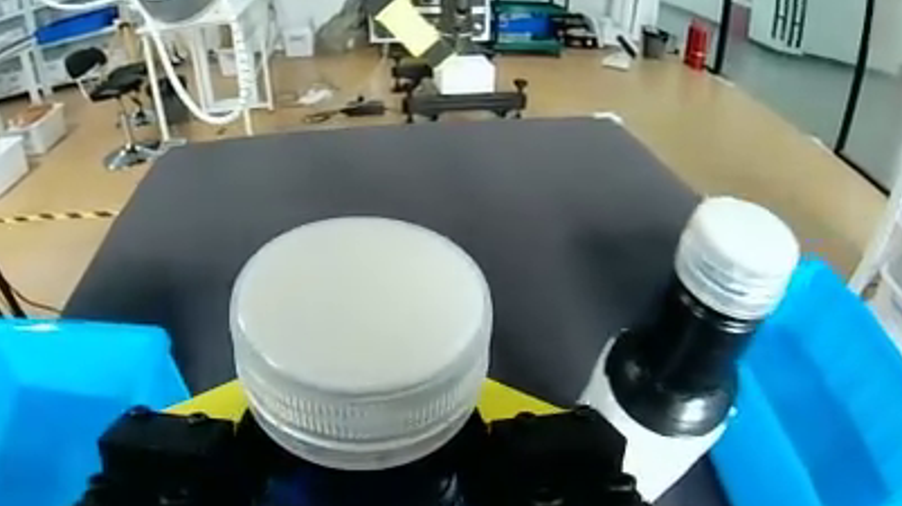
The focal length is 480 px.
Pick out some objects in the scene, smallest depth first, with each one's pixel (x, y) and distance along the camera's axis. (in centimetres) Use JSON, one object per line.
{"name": "black swivel chair", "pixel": [84, 66], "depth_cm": 208.4}
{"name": "white storage bin", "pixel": [43, 133], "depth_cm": 244.1}
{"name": "blue plastic bin", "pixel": [66, 28], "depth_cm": 324.1}
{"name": "red fire extinguisher", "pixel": [698, 34], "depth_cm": 333.4}
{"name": "white storage bin", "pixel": [300, 43], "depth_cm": 378.5}

